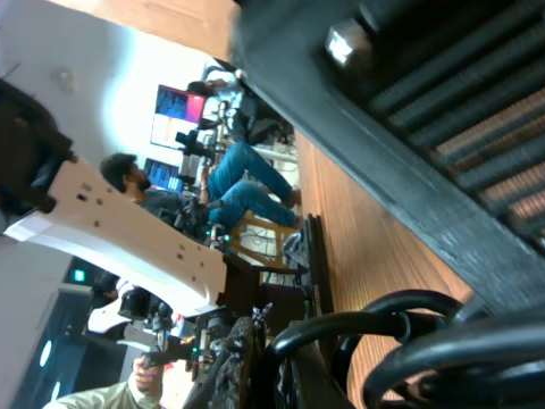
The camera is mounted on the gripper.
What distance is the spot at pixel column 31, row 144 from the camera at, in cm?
25.8 cm.
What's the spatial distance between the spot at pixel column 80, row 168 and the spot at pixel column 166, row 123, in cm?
274.4 cm.
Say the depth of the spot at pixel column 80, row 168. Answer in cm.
28.9 cm.
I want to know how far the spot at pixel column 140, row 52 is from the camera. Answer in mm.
4029 mm.
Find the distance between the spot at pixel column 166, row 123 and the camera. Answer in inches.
113.4 in.
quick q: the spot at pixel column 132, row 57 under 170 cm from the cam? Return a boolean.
False
